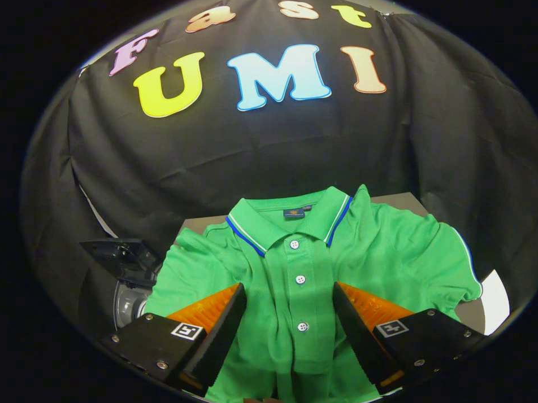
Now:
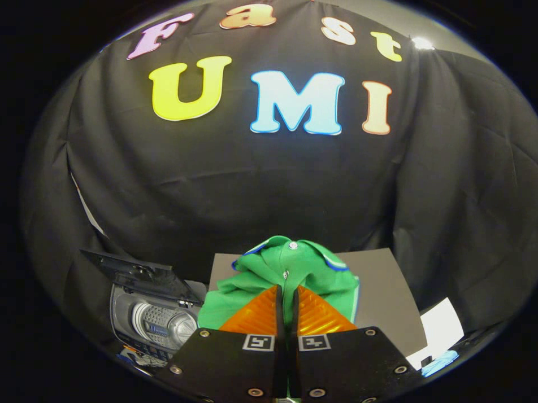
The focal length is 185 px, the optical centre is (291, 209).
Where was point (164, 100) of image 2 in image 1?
[151, 101]
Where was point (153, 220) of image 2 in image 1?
[162, 218]
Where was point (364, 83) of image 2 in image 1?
[342, 49]
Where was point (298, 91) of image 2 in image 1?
[276, 65]
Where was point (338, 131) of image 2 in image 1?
[328, 93]
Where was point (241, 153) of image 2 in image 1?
[234, 134]
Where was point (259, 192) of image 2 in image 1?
[262, 171]
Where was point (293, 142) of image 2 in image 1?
[283, 113]
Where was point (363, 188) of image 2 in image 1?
[376, 153]
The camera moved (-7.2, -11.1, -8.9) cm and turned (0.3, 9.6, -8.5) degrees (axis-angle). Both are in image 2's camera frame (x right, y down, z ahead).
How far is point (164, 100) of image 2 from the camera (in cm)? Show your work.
Same point in image 1: (151, 101)
Lens distortion: too large to triangulate
Depth by eye ≈ 44.4 cm
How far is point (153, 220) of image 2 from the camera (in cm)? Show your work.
Same point in image 1: (162, 218)
Lens distortion: too large to triangulate
Depth by eye ≈ 70.1 cm
